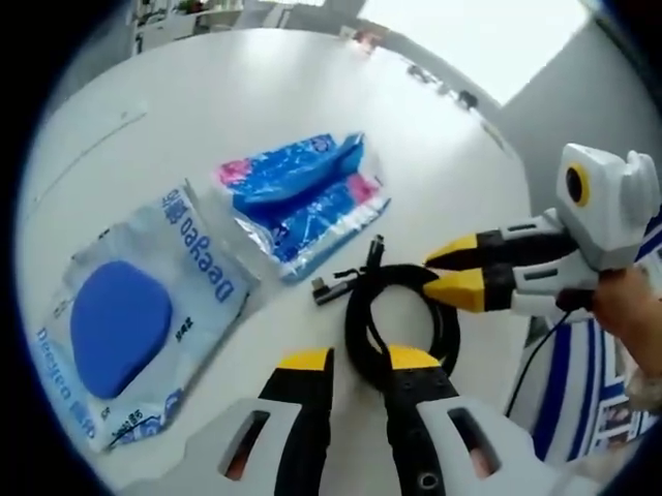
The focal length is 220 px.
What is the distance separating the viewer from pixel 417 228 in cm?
22.1

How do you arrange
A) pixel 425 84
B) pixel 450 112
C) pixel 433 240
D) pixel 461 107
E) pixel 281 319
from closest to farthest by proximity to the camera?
pixel 281 319, pixel 433 240, pixel 450 112, pixel 425 84, pixel 461 107

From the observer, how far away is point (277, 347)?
0.405 feet

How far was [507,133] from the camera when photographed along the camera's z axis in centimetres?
129.1

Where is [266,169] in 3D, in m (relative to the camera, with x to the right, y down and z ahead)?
(-0.072, -0.071, 0.164)

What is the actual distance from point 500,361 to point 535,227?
167 mm

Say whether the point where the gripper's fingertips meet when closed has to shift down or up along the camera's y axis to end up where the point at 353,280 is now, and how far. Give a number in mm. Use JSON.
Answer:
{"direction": "up", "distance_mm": 32}

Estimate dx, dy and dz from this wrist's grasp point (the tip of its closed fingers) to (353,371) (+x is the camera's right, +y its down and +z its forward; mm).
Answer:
(3, 29, 11)

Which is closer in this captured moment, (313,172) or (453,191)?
(313,172)

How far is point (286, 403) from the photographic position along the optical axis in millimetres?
63

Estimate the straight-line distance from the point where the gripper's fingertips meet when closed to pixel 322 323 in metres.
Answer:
0.03

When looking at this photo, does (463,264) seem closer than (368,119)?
Yes

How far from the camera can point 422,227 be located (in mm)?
225

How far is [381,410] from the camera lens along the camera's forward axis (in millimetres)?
129

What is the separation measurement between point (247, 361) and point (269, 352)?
0.050 ft

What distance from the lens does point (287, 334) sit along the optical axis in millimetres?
129

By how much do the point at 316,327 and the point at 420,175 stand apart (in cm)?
23.5

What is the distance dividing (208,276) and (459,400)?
141mm

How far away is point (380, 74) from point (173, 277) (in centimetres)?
67.3

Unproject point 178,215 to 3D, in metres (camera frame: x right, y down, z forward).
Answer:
(-0.113, -0.026, 0.108)

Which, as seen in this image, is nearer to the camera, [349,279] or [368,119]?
[349,279]

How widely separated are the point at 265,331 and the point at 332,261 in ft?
0.23

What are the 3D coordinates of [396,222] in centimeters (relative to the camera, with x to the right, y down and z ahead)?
(4.4, -3.2, 21.1)

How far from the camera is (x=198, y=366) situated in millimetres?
94

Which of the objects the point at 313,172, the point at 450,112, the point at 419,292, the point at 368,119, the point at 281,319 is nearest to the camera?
the point at 281,319

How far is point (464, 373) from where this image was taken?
17.1cm

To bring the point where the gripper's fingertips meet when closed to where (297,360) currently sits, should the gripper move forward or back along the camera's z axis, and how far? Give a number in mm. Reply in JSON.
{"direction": "back", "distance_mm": 33}
